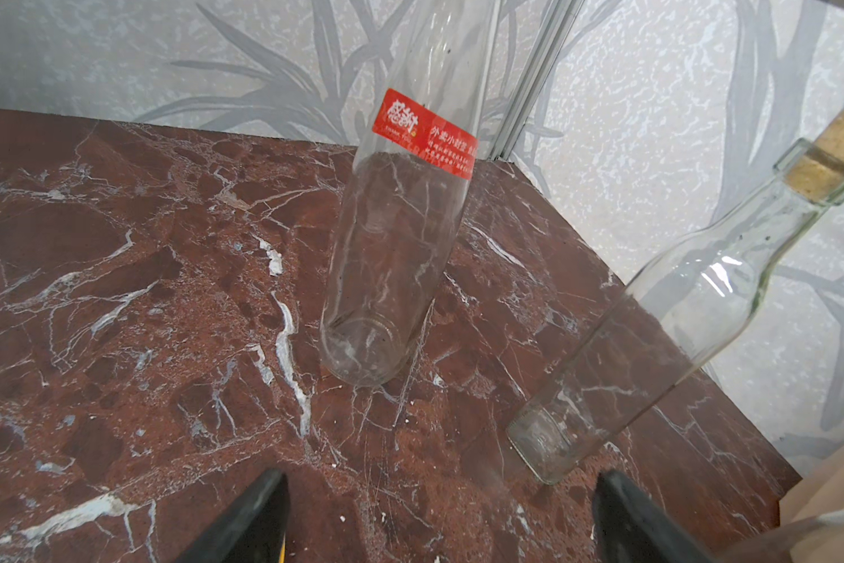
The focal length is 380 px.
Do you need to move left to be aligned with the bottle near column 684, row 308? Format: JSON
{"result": false}
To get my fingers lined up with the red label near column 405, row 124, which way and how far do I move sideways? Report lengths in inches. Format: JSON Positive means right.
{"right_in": -0.7}
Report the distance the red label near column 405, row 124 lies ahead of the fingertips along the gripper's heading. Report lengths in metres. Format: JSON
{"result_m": 0.126}
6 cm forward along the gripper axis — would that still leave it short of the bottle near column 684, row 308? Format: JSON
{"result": true}
